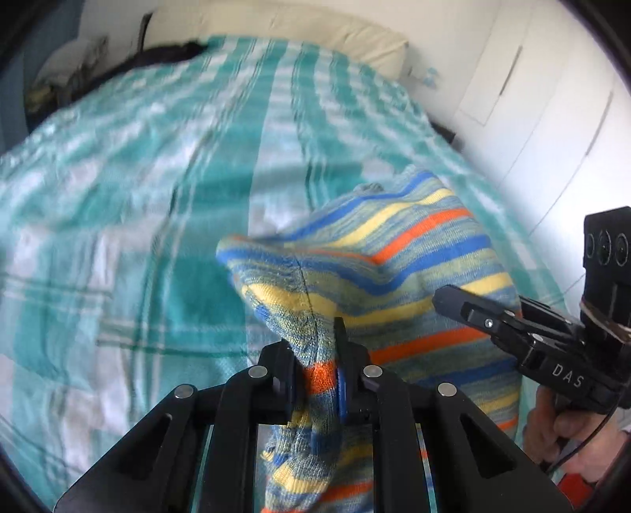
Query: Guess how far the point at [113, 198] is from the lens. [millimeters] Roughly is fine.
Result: 234 millimeters.
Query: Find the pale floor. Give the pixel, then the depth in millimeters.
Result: There isn't a pale floor in this view.
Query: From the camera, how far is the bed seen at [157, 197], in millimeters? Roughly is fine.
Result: 250 millimeters.
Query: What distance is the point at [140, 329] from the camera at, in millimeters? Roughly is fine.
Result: 161 millimeters.
